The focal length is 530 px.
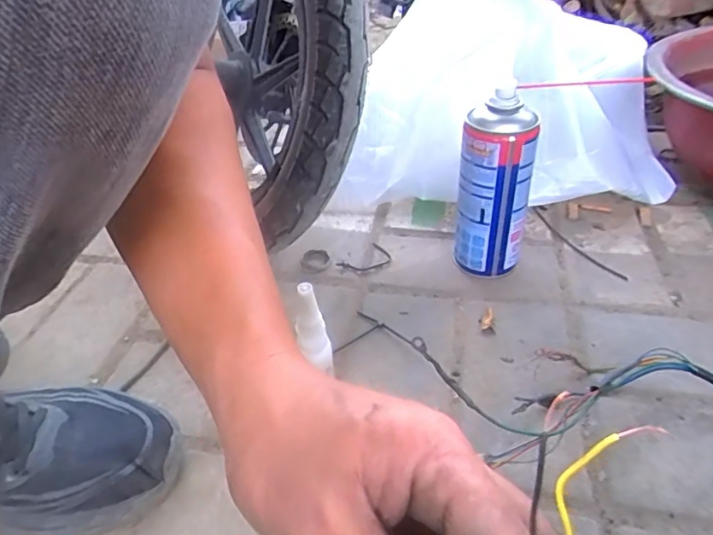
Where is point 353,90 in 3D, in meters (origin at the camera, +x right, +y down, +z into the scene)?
(-0.003, -0.140, 0.418)

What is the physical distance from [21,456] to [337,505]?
264mm

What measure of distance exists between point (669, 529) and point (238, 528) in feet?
0.889

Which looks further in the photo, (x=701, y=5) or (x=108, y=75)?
(x=701, y=5)

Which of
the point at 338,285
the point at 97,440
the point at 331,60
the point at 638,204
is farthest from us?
the point at 638,204

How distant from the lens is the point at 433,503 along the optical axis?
159mm

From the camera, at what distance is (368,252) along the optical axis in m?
0.585

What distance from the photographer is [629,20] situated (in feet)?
3.894

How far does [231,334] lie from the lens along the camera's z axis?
0.213 m

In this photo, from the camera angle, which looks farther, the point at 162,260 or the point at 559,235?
the point at 559,235

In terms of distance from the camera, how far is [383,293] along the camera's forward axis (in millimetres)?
529

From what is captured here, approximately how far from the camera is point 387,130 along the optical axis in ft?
2.120

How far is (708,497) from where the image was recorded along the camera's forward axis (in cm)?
33.2

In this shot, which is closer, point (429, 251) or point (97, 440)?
point (97, 440)

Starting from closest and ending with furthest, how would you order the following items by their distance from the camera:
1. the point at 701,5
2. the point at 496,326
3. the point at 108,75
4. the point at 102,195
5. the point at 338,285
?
1. the point at 108,75
2. the point at 102,195
3. the point at 496,326
4. the point at 338,285
5. the point at 701,5

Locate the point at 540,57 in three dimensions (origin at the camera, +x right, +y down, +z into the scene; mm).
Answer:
(221, -252, 635)

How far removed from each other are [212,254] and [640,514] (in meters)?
0.310

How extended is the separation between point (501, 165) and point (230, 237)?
11.67 inches

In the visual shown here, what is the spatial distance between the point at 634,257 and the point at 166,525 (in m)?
0.487

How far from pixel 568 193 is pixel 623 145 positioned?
10.7 cm

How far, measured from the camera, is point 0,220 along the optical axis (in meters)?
0.161

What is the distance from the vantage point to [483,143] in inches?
17.99

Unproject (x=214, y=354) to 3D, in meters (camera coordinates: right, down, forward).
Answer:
(-0.056, 0.035, 0.210)
